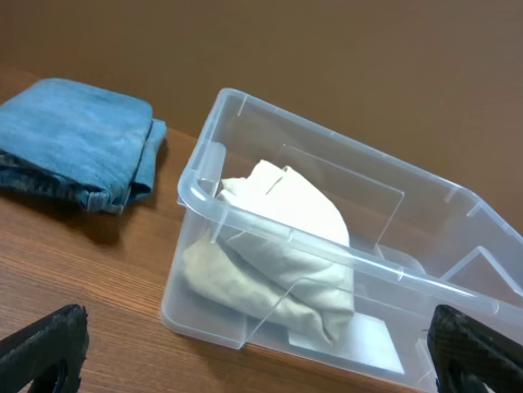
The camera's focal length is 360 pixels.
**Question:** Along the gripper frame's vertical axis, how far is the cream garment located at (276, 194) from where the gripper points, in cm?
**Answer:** 9 centimeters down.

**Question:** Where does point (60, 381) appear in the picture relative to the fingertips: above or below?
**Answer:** Below.

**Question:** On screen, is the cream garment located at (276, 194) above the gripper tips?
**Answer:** Yep.

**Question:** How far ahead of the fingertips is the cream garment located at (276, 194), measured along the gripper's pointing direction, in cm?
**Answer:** Approximately 26 centimeters.

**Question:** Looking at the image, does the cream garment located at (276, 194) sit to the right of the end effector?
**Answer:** Yep

